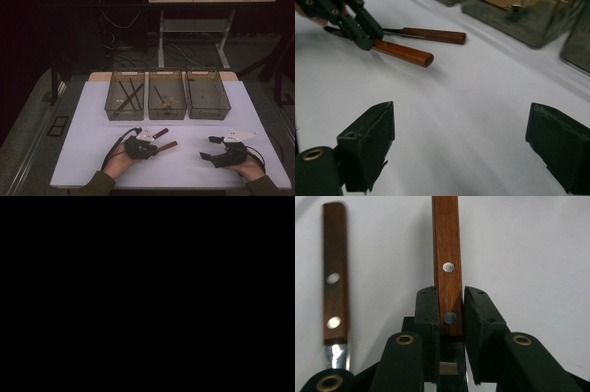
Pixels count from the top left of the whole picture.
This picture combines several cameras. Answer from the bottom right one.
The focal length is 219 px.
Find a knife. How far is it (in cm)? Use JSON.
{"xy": [446, 255], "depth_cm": 9.9}
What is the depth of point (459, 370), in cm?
8.4
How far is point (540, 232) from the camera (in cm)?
16.2
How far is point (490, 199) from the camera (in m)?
0.173
